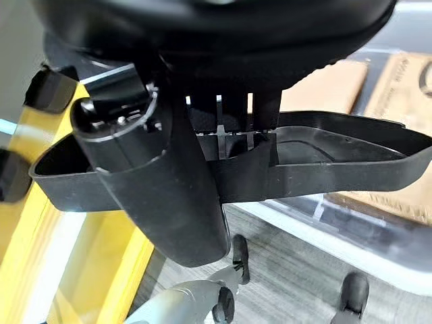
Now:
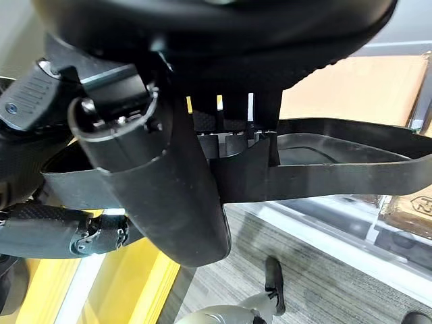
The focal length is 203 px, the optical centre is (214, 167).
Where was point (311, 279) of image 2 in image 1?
[272, 251]
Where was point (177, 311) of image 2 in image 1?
[151, 290]
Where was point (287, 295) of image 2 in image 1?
[252, 266]
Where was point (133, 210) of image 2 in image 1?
on the gripper
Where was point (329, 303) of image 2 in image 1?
[286, 270]
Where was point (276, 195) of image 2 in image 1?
on the gripper
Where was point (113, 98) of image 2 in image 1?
on the gripper
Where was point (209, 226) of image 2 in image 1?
on the gripper
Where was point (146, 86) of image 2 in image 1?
on the gripper
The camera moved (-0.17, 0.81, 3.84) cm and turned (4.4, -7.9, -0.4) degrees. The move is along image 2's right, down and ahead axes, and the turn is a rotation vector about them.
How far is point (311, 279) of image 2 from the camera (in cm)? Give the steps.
In image 1: (272, 251)
Lens distortion: small
Without the rotation = (272, 251) rotated by (-4.4, 7.9, 0.4) degrees = (306, 275)
Parallax in x = 306 − 311 = -5 px, too small to triangulate
Estimated depth ≈ 68.2 cm
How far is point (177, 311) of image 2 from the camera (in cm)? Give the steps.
In image 1: (151, 290)
Lens distortion: small
Without the rotation = (151, 290) rotated by (-4.4, 7.9, 0.4) degrees = (177, 307)
Parallax in y = 307 − 311 = -4 px, too small to triangulate
Estimated depth ≈ 91.6 cm
